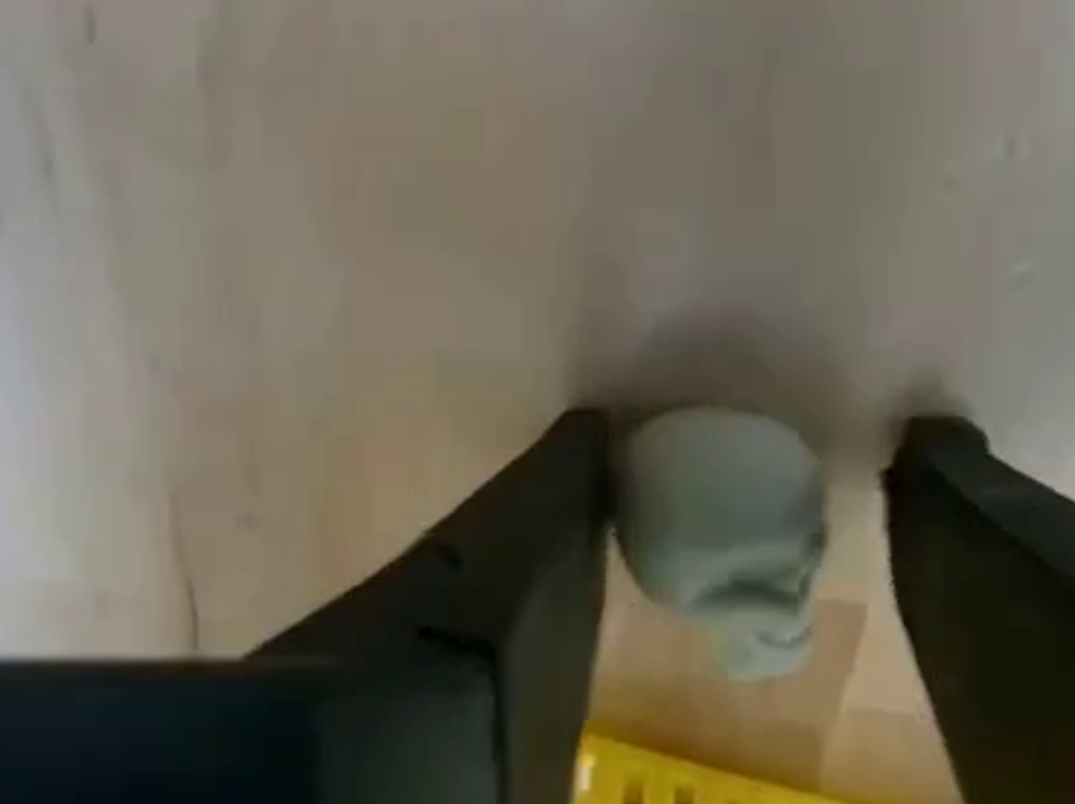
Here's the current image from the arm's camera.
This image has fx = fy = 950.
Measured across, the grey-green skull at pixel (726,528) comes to 0.02 meters.
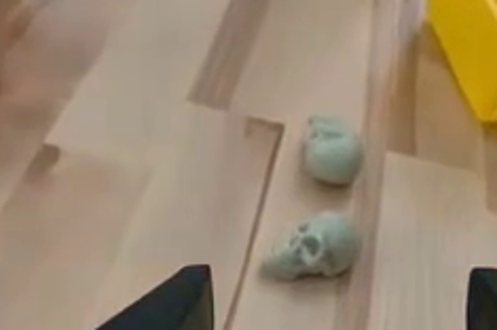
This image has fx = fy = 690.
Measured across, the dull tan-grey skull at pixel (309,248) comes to 0.02 meters.
